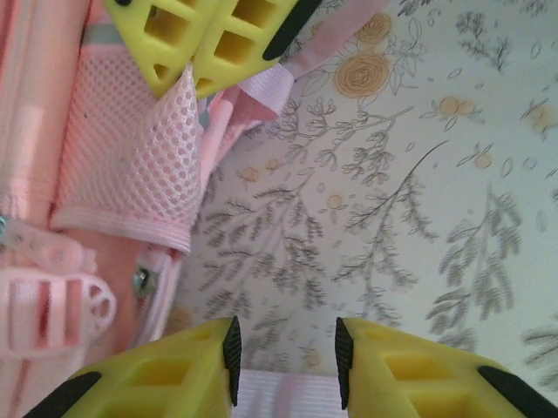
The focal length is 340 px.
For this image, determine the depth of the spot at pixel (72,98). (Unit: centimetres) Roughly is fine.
About 14 cm.

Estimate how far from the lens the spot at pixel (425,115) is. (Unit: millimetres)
About 217 mm.

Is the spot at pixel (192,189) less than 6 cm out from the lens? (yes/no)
No.

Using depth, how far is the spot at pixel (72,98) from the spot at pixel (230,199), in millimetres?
About 128 mm.

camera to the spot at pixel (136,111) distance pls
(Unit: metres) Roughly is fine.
About 0.12 m.

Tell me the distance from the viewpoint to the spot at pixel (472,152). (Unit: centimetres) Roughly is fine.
About 20 cm.

